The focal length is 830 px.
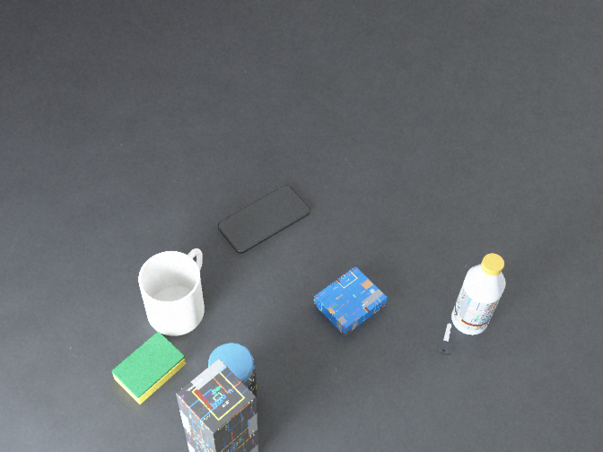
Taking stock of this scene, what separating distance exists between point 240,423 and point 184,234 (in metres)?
0.450

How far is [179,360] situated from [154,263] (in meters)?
0.154

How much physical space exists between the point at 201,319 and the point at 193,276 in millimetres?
73

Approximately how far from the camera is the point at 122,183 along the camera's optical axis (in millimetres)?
1463

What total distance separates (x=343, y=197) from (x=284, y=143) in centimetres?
16.2

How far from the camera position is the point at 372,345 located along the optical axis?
4.263ft

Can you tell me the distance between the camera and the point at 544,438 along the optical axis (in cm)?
122.5

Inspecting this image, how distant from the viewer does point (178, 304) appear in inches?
48.00

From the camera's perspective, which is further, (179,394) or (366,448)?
(366,448)

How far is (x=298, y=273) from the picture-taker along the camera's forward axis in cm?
136.9

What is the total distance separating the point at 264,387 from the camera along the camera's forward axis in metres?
1.253

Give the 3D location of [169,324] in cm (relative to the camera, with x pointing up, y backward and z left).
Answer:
(-15.1, -126.5, 20.3)

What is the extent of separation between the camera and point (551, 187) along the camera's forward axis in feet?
4.876

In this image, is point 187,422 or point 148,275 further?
point 148,275

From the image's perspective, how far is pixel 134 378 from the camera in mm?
1223

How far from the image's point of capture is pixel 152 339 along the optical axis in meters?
1.261

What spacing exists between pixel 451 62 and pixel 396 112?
7.10 inches

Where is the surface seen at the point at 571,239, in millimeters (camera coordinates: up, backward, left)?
(-24, -1424, -456)

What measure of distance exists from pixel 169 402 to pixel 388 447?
33.1cm

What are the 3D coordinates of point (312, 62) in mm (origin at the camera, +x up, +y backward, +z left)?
(324, -1646, -22)
